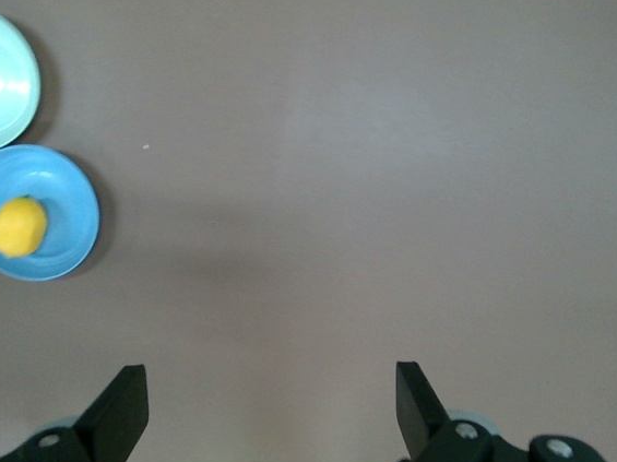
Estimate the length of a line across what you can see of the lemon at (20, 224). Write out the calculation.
Real size: about 8.4 cm
Endpoints: (5, 255), (33, 200)
Size in the image = sqrt((33 - 5)^2 + (255 - 200)^2) = 62 px
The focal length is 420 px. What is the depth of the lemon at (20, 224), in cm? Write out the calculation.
Distance = focal length * real size / size in the image = 420 * 8.4 / 62 = 56.9 cm
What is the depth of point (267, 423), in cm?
67.2
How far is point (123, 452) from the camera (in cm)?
13.0
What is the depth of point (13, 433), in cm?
68.1
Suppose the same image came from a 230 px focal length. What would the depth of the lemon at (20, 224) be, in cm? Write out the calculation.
Distance = focal length * real size / size in the image = 230 * 8.4 / 62 = 31.2 cm
